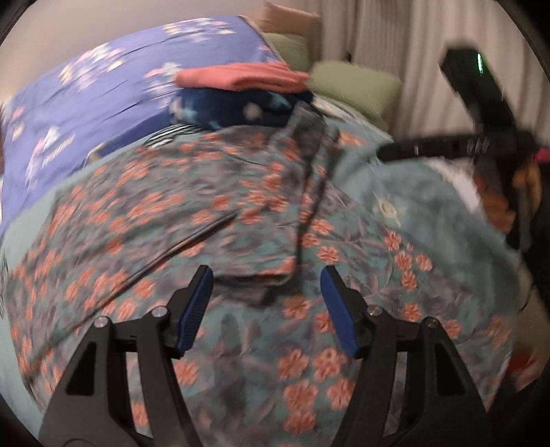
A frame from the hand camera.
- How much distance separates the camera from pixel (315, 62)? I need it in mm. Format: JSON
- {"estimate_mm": 1179}
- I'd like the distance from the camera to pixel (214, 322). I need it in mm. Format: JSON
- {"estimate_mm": 122}
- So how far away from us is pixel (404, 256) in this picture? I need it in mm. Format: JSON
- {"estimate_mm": 155}
